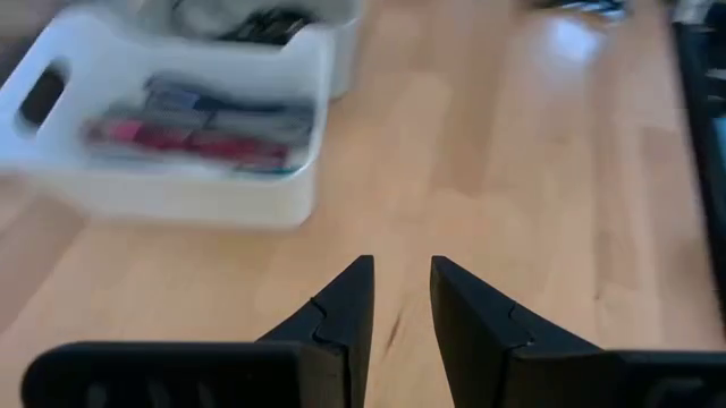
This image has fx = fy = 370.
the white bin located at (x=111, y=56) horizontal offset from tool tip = 21 centimeters left
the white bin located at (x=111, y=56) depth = 29 centimeters
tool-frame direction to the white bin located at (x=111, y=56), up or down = up
